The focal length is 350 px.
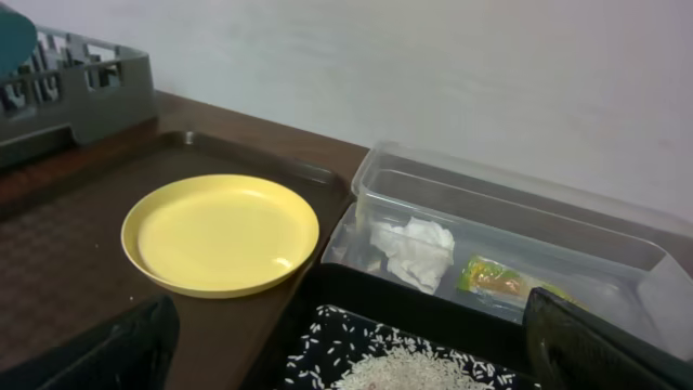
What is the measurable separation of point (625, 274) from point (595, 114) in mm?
247

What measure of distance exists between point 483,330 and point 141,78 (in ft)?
1.943

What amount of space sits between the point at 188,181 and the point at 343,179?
19.7 cm

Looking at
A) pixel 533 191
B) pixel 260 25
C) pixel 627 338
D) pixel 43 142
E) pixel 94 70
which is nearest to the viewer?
pixel 627 338

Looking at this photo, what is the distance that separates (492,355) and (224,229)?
0.277 m

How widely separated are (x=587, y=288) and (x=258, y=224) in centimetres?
37.2

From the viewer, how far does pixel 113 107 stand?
20.38 inches

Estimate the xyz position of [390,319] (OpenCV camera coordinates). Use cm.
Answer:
(4.0, 10.7, 29.8)

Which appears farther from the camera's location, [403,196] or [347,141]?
[347,141]

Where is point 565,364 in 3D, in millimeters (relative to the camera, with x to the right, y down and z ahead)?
(48, 37, 75)

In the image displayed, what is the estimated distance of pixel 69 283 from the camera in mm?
285

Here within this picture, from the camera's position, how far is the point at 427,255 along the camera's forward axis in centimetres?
35.1

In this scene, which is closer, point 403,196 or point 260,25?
point 403,196

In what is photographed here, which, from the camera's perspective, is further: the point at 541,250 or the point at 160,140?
the point at 160,140

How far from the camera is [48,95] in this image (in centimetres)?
42.5

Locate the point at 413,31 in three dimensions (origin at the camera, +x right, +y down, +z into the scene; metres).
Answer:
(0.106, -0.245, 0.532)

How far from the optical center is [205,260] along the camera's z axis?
0.328 m

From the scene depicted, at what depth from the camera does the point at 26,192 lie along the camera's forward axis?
0.365m

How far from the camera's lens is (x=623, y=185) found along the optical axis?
536 millimetres

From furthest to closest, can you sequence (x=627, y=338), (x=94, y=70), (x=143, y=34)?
(x=143, y=34) > (x=94, y=70) > (x=627, y=338)

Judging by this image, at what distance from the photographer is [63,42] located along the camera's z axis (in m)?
0.636

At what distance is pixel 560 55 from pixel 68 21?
2.967ft

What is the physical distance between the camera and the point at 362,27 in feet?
1.805
